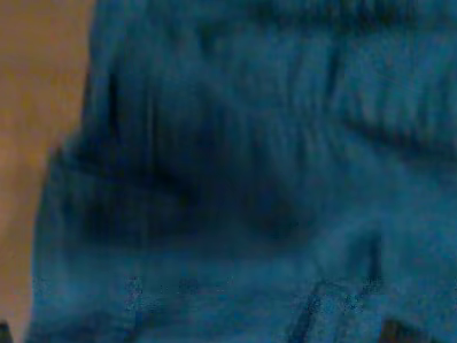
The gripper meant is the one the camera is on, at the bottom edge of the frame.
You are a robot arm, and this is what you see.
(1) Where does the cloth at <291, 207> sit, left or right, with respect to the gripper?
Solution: To center on the cloth at <291, 207>, the arm must translate right.
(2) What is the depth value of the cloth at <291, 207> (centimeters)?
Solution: The cloth at <291, 207> lies at roughly 18.6 cm from the camera.
